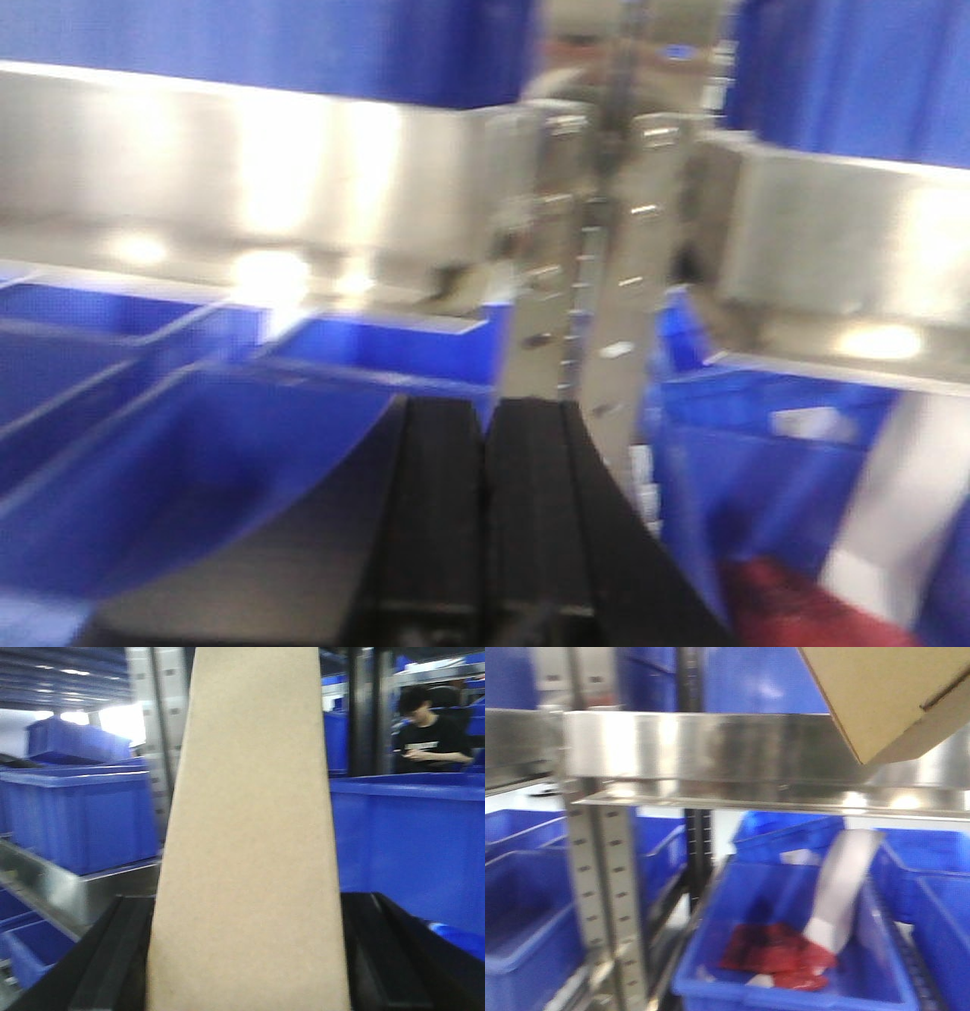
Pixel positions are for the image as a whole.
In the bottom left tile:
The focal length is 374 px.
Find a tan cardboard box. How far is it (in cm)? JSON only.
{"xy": [250, 838], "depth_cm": 9.2}
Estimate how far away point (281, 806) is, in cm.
9.3
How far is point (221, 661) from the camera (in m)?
0.109
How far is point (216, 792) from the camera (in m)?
0.096
